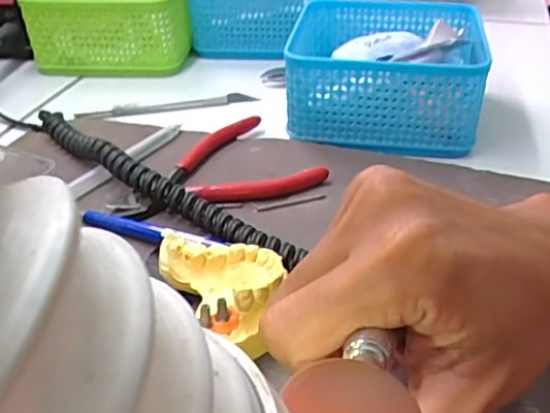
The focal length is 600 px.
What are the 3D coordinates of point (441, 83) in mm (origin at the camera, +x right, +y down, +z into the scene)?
(101, -75, 368)

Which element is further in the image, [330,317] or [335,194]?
[335,194]

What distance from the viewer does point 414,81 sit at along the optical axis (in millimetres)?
371

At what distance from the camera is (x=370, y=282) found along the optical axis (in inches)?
6.47

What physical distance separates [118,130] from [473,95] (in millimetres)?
251

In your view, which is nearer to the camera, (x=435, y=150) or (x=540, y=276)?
(x=540, y=276)

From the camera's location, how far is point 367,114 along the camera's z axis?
391 mm

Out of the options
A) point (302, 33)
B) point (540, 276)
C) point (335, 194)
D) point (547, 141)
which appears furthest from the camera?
point (302, 33)

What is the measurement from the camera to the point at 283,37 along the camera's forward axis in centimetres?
53.8

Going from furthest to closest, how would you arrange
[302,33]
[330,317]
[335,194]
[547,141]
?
[302,33]
[547,141]
[335,194]
[330,317]

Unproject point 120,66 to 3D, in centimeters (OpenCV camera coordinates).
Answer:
(-13.0, -11.8, 52.0)

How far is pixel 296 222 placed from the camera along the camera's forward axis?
1.119 ft

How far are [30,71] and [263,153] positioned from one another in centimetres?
26.0

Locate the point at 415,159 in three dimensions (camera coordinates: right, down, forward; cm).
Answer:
(9.2, -3.1, 39.3)

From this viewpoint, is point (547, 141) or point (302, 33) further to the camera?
point (302, 33)

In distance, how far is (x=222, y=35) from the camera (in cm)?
54.2

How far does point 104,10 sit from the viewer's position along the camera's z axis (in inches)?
19.52

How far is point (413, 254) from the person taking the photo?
16.4 centimetres

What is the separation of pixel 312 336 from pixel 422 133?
25.3 cm

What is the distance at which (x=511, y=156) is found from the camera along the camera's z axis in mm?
394

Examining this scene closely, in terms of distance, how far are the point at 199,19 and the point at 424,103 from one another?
246mm

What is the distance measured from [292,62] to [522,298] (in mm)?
244

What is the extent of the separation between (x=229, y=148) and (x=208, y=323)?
0.628 ft
